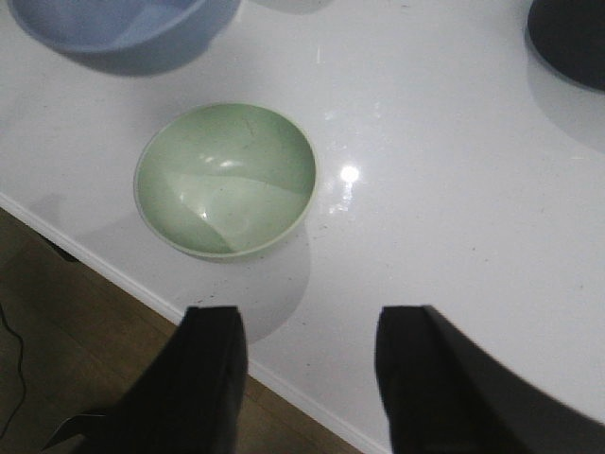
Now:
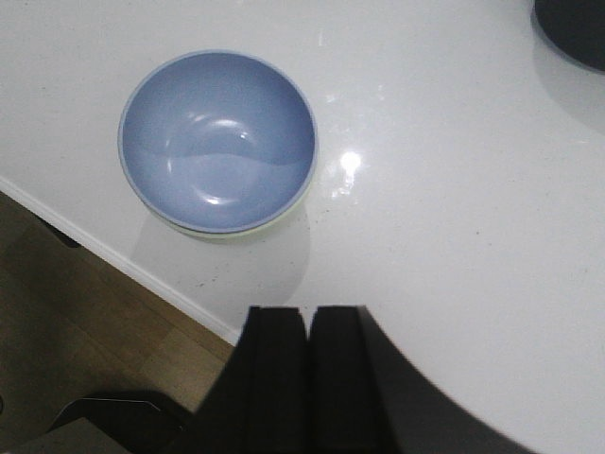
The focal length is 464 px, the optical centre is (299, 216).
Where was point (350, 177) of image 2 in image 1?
[347, 193]
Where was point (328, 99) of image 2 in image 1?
[326, 117]
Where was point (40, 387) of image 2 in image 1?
[37, 402]
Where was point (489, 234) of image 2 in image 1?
[485, 249]
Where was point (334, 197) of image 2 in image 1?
[331, 213]
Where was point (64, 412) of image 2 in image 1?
[61, 428]
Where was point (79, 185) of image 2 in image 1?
[80, 203]
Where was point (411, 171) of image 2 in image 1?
[408, 187]
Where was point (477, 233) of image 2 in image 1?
[474, 248]
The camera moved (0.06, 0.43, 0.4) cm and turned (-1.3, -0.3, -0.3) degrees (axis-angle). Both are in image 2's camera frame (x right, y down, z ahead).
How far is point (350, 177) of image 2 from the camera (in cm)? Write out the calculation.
Match in image 1: (347, 193)
Lens distortion: small
Corrected for the turn = (347, 193) rotated by (1.3, 0.3, 0.3) degrees = (350, 183)
Shift in y = 183 − 177 = 6 px, too small to triangulate
Depth ≈ 39.1 cm
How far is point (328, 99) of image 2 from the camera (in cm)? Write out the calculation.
Match in image 1: (326, 117)
Lens distortion: small
Corrected for the turn = (326, 117) rotated by (1.3, 0.3, 0.3) degrees = (329, 106)
Shift in y = 106 − 99 = 7 px, too small to triangulate
Depth ≈ 42.8 cm
